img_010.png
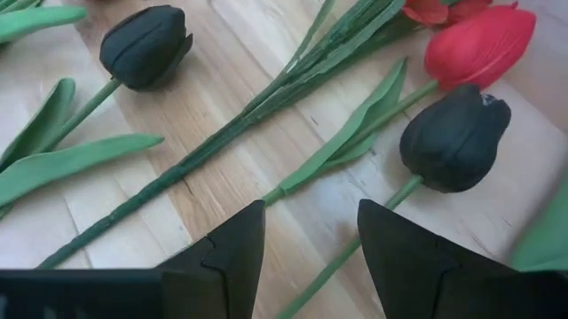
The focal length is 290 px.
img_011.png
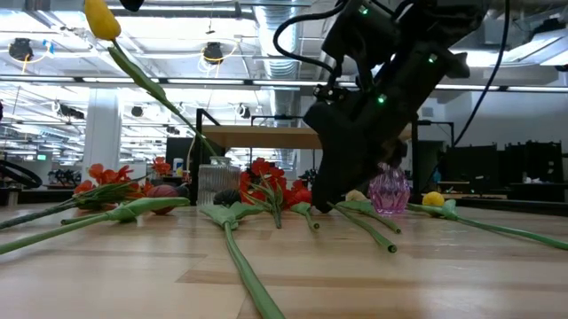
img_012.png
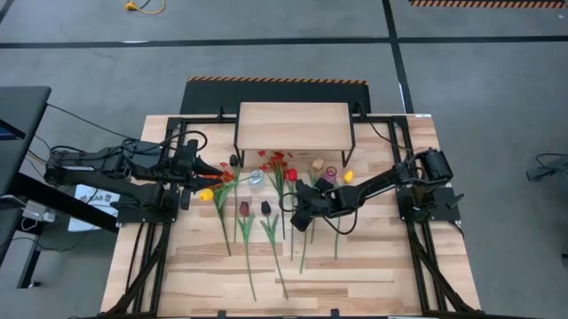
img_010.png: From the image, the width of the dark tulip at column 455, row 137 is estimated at 4.2 cm.
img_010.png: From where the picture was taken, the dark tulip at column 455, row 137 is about 10.8 cm away.
